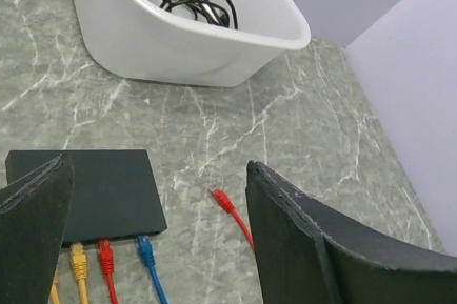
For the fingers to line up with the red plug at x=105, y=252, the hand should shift 0.065 metres to the left.
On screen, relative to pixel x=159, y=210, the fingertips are higher.
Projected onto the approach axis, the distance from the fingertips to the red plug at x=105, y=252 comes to 0.076 metres.
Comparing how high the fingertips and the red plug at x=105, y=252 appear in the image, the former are higher.
